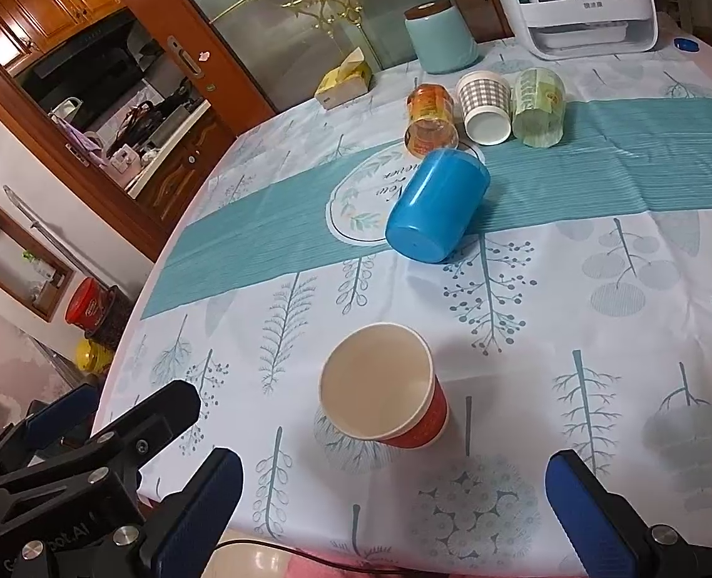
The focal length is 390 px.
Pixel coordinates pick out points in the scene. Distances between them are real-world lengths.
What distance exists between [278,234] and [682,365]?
0.522m

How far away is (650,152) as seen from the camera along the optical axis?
33.2cm

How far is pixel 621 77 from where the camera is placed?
17.56 inches

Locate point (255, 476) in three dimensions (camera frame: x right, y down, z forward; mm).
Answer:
(-102, 178, 333)

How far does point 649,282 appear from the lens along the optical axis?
0.256 meters

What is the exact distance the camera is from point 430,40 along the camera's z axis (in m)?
0.627

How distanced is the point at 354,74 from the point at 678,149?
65.5cm

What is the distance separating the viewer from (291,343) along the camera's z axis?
1.354 ft

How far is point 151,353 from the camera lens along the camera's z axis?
0.575m

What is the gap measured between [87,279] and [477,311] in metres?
1.743

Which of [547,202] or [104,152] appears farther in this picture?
[104,152]

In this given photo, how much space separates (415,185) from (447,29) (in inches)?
18.98

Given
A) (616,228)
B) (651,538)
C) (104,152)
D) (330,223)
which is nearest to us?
(651,538)

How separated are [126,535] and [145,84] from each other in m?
2.970

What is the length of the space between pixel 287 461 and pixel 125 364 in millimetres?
467

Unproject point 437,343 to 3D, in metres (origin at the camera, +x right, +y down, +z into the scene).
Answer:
(0.070, 0.046, 0.324)

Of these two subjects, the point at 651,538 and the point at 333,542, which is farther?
the point at 333,542

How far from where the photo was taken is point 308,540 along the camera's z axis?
27.1 centimetres

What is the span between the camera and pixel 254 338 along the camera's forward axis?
450mm

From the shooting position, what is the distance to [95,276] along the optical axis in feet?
5.135

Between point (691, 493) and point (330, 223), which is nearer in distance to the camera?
point (691, 493)

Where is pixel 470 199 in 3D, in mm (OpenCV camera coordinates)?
(111, -91, 361)

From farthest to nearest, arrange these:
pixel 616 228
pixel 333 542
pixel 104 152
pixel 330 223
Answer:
pixel 104 152 → pixel 330 223 → pixel 616 228 → pixel 333 542
